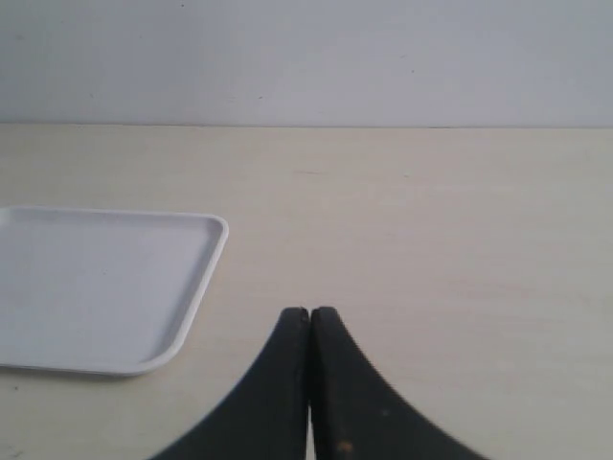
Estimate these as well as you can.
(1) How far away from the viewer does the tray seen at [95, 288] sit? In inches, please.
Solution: 16 inches
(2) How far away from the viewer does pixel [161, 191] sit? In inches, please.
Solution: 21 inches
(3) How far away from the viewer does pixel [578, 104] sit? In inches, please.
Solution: 25 inches
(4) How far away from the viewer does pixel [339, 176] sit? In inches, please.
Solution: 22 inches
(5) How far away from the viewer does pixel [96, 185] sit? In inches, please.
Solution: 22 inches
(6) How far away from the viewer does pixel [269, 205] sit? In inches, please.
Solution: 20 inches
